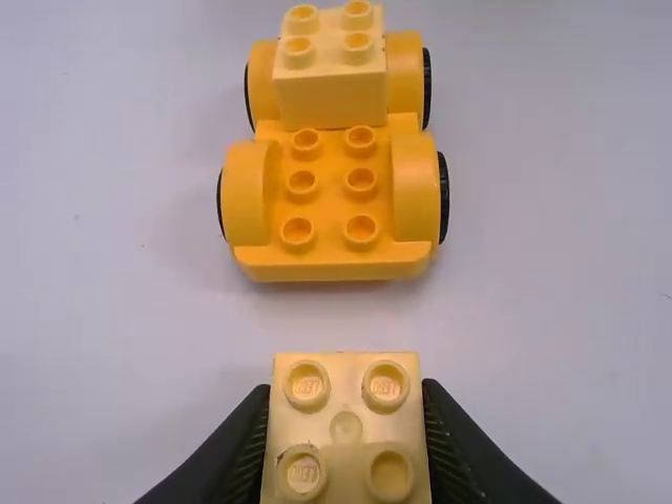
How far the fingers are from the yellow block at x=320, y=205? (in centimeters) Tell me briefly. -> About 5.1 cm straight-line.
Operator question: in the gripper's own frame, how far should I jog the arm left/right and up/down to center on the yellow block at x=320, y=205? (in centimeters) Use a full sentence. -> It's 0.7 cm left and 3.6 cm up in the gripper's frame.
